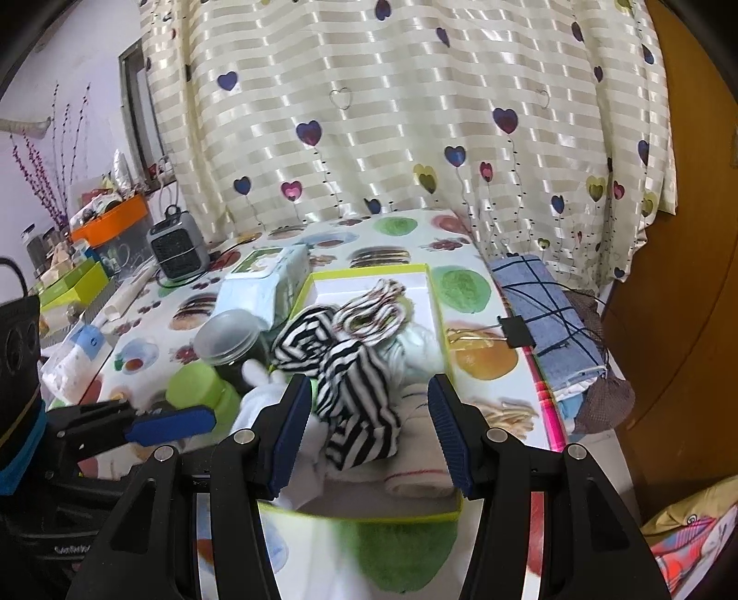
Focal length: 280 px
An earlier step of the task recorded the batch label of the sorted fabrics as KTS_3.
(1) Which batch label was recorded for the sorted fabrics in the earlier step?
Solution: KTS_3
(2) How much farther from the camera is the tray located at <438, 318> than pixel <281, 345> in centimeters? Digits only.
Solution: 5.5
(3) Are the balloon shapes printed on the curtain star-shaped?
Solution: No, they are heart-shaped.
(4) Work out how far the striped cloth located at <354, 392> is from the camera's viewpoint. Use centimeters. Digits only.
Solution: 16.6
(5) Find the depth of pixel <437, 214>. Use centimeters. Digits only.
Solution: 55.4
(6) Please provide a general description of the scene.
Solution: A black two-jawed gripper is positioned over a table covered with a food-patterned tablecloth, facing an open box of assorted fabric items. Jars, a packet and a small grey appliance stand to the left, while folded fabric and dark cables lie to the right. A patterned curtain hangs behind the table, and a brown wooden surface is visible at the right.
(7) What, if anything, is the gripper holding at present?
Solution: Nothing; its jaws are open.
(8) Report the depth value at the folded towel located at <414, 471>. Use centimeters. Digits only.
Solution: 14.0
